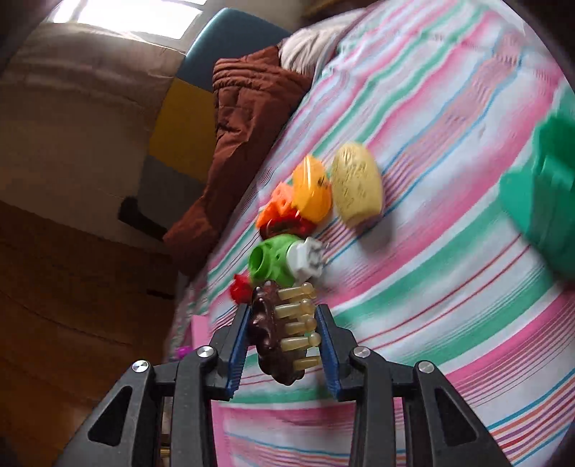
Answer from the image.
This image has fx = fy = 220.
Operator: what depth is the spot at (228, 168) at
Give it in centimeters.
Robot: 34.8cm.
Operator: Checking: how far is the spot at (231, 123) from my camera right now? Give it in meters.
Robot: 0.373m.
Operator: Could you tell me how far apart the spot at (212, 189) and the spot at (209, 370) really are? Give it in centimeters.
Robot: 34.9cm.
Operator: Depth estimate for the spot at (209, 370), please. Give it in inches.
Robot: 2.9in.
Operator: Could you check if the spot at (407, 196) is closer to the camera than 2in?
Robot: No.
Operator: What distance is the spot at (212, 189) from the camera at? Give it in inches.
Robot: 14.6in.
